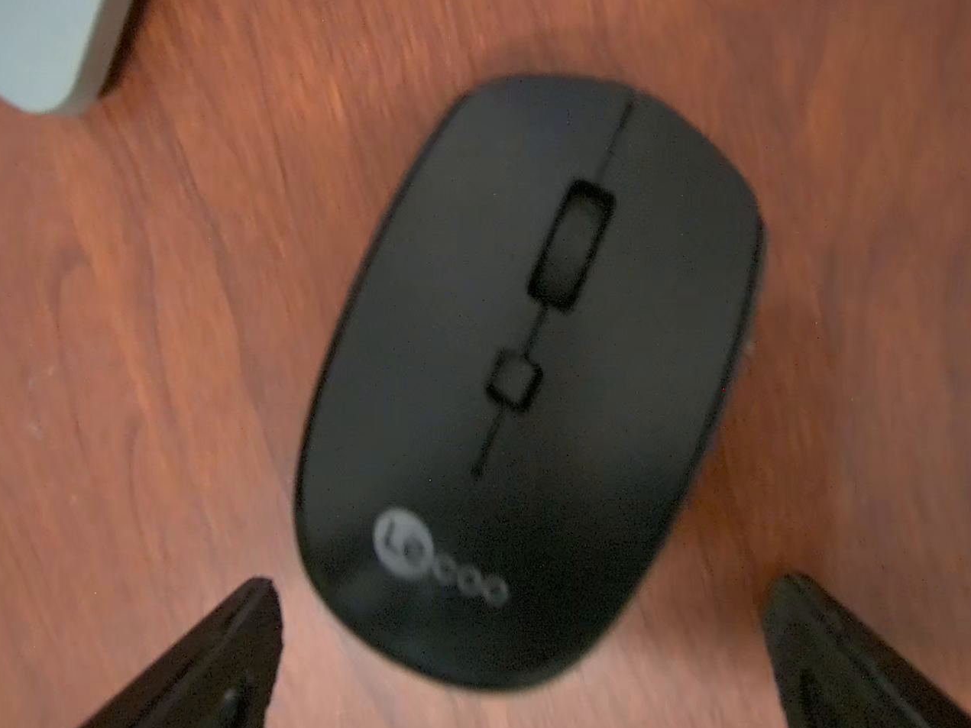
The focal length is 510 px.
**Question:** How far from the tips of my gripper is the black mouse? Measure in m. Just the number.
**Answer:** 0.051

